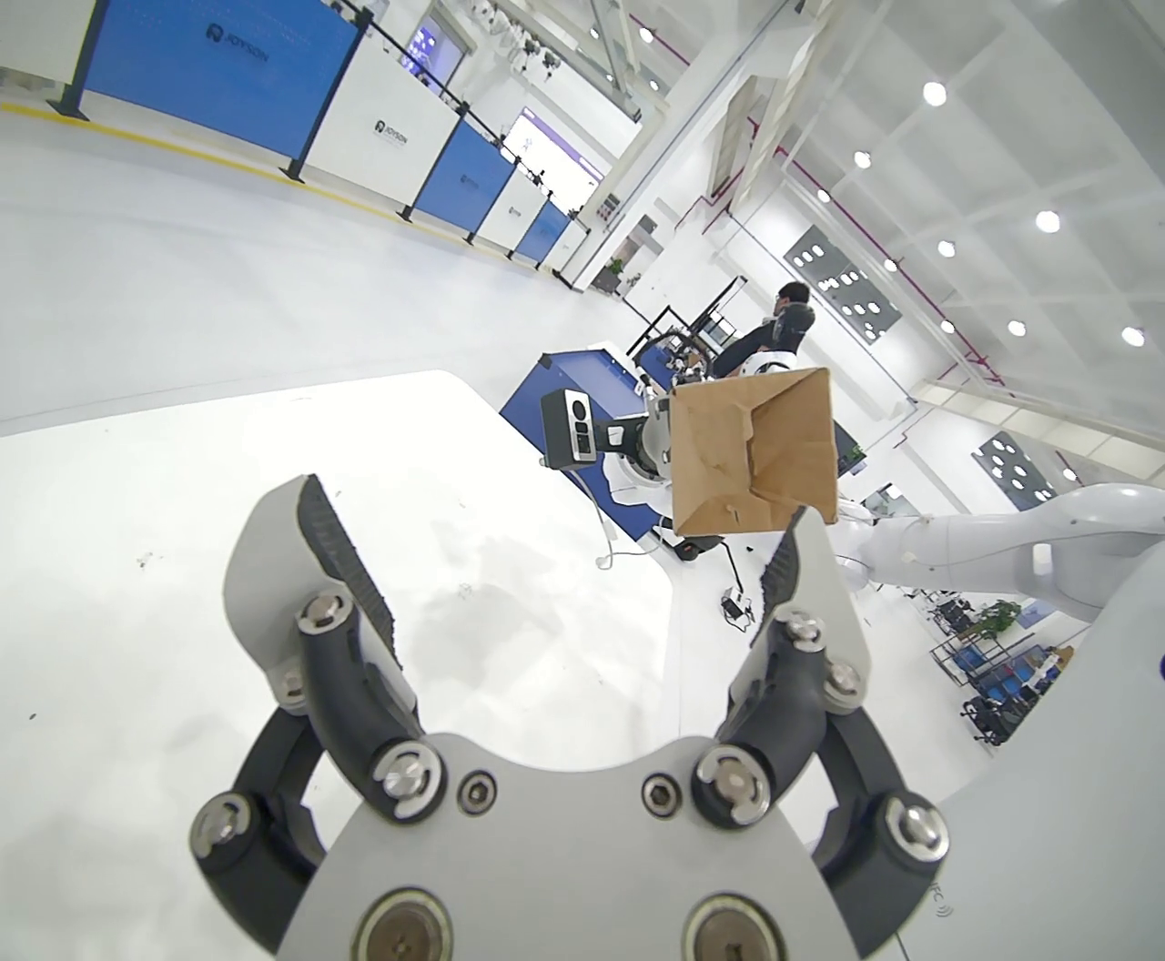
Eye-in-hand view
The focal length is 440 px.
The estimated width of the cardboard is 8.1 cm.
